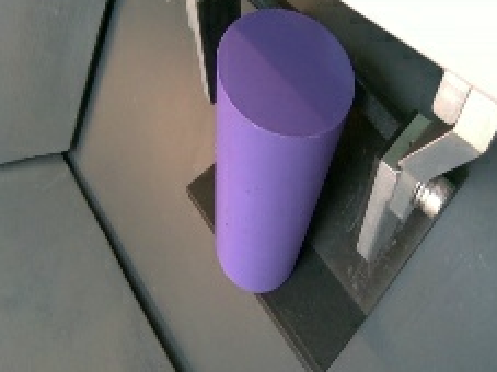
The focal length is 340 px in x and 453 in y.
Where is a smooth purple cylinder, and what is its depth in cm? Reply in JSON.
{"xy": [285, 97], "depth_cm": 11.4}
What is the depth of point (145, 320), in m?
0.298
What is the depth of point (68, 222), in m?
0.333
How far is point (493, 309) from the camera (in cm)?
16.6
